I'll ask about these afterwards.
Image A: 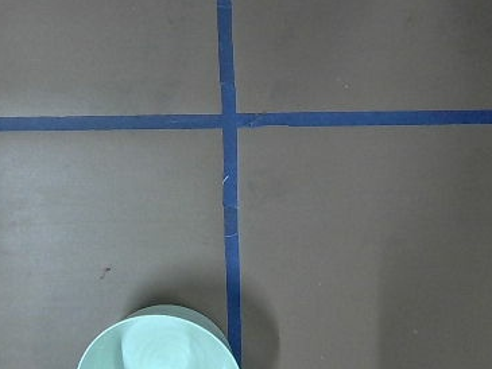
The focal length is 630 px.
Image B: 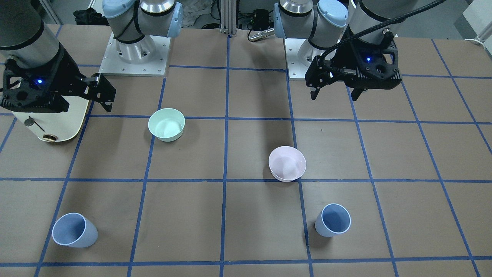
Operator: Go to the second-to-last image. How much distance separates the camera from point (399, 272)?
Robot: 18.4 in
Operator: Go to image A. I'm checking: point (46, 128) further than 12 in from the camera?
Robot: Yes
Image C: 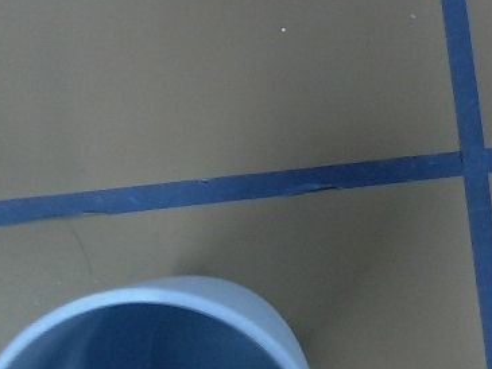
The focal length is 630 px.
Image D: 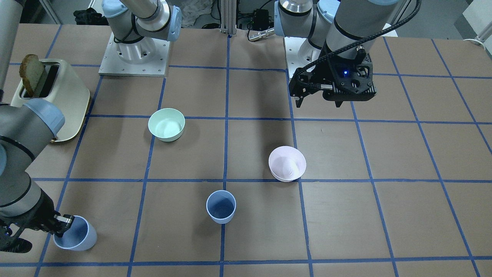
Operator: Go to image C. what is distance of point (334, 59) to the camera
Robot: 9.7 in
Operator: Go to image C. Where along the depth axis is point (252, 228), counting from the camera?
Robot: 9.6 in
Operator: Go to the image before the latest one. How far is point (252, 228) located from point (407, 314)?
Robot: 2.8 in
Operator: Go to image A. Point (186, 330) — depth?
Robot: 18.9 in
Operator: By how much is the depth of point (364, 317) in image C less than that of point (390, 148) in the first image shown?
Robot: 8.0 in
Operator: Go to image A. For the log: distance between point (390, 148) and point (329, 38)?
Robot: 3.5 in
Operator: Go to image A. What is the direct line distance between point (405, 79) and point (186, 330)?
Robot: 9.8 in
